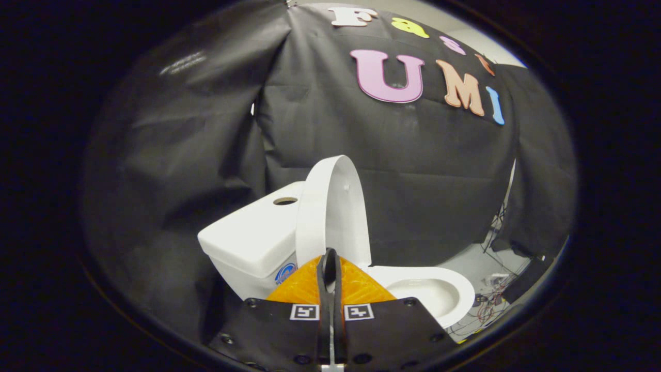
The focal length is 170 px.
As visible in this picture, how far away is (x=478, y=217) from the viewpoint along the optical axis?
70.7 cm

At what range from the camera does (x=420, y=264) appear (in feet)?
2.62

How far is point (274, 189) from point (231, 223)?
1.365ft

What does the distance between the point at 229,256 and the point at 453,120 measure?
88.0 centimetres

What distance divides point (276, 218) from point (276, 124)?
1.570 ft

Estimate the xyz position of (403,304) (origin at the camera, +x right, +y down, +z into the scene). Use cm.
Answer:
(3.4, 6.4, 6.1)

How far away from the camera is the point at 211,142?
0.29 metres

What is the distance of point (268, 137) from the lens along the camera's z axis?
561mm

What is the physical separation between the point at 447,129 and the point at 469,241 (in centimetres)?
80.3

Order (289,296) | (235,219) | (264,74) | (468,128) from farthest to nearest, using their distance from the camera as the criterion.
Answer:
(468,128) → (264,74) → (235,219) → (289,296)

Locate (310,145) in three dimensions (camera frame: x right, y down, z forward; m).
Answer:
(-0.089, -0.201, 0.601)

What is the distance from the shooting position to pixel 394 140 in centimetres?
59.2

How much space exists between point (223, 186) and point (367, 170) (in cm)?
49.5

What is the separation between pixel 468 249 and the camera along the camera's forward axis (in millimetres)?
996

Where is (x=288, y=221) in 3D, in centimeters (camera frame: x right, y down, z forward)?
(-6.3, 4.5, 22.3)

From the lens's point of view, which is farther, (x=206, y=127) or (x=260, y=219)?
(x=206, y=127)

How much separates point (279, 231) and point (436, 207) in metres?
0.72

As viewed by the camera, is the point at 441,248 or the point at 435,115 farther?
the point at 441,248

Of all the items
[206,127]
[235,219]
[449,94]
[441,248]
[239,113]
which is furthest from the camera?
[441,248]

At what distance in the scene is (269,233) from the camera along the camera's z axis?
0.19 meters

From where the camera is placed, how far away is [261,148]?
0.53 meters

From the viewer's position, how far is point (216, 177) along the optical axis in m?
0.30

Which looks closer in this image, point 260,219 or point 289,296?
point 289,296
